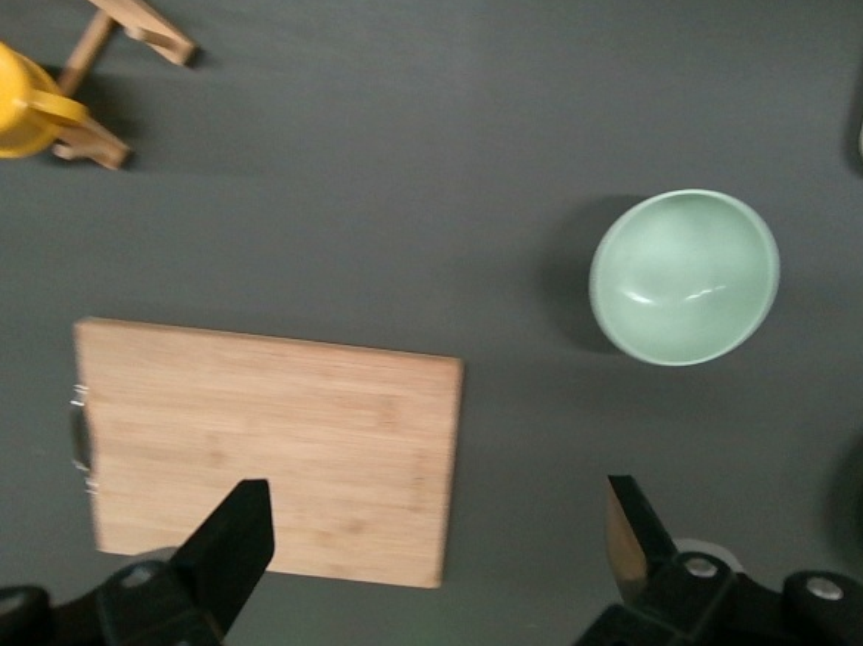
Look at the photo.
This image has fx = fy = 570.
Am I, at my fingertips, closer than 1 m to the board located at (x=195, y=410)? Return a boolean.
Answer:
True
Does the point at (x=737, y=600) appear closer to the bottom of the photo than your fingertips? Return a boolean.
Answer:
True
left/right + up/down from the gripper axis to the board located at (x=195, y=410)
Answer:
Left: 0.240 m, then down: 0.068 m
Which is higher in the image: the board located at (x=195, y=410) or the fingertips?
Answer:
The board located at (x=195, y=410)
